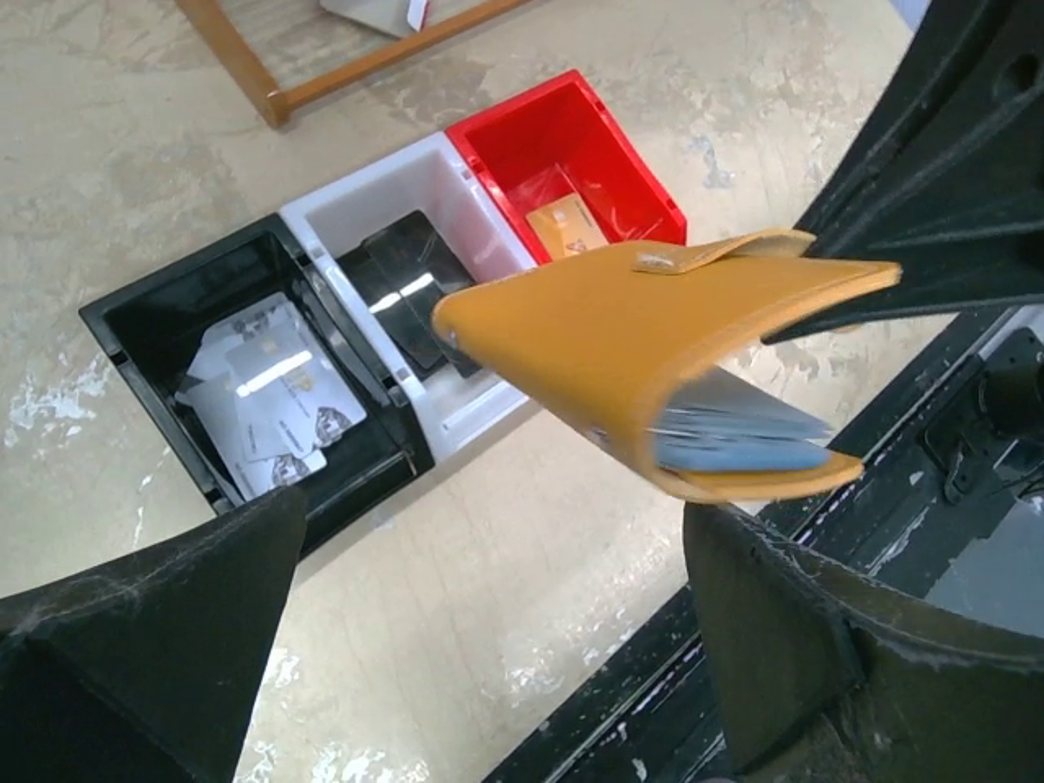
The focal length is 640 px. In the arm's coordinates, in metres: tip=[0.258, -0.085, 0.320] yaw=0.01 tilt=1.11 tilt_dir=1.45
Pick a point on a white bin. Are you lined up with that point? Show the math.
White bin: pixel (426, 178)
Where the gripper would land if it went straight down: (400, 545)
Error right in the picture ≈ 0.000 m
Error up in the picture ≈ 0.246 m
Picture right, in the arm's axes = (cos(yaw), sin(yaw)) = (cos(0.01), sin(0.01)) = (1.000, 0.010)
Picture up, in the arm's axes = (-sin(yaw), cos(yaw)) = (-0.010, 1.000)
Move = error right · picture right + error up · picture up = 0.000 · (1.000, 0.010) + 0.246 · (-0.010, 1.000) = (-0.002, 0.246) m
Target = tip + move = (0.258, -0.085) + (-0.002, 0.246) = (0.256, 0.161) m
Distance to move = √((-0.002)² + 0.246²) = 0.246 m
Lined up (within 0.02 m)? 0.246 ≥ 0.02, so no
